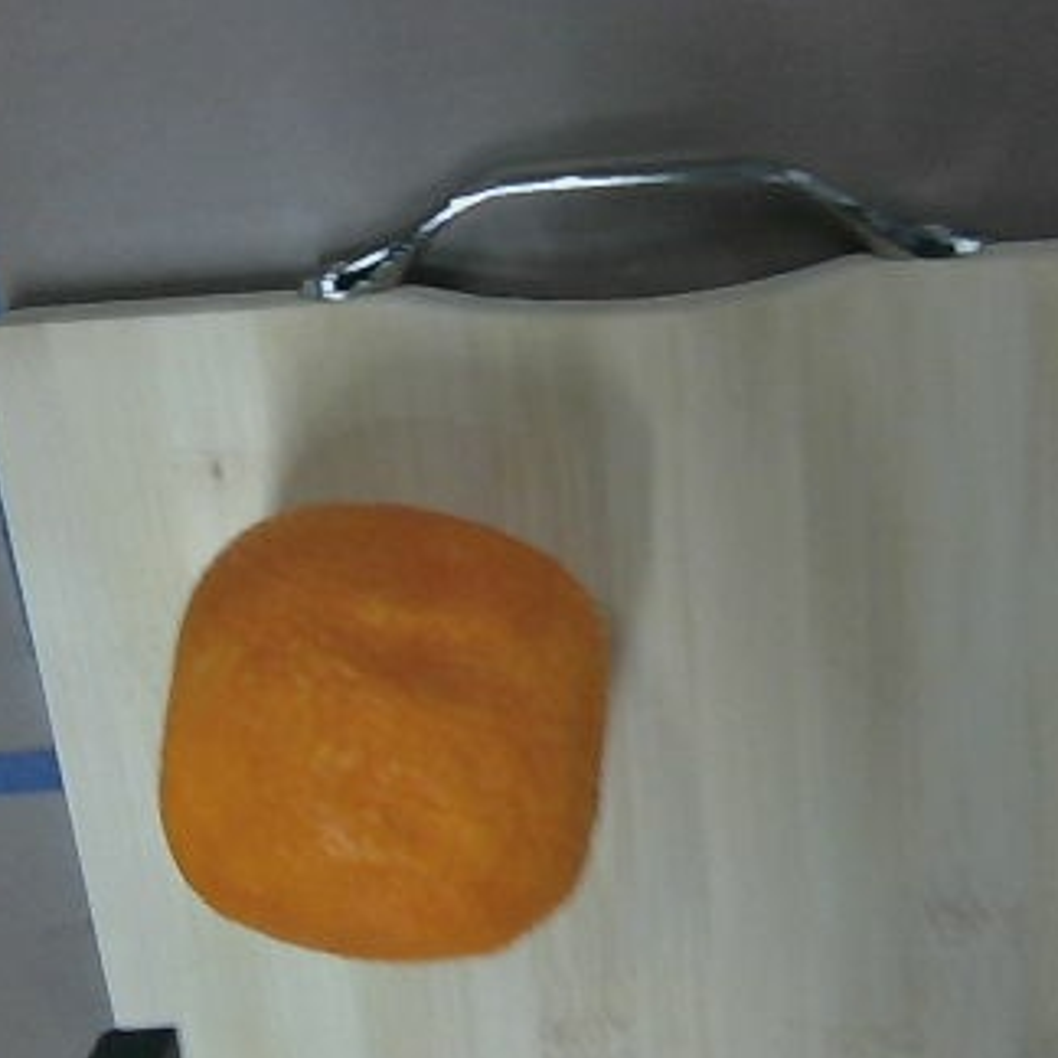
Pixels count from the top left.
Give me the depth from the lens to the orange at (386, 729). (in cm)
21.3 centimeters

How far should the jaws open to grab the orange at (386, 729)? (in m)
0.066 meters

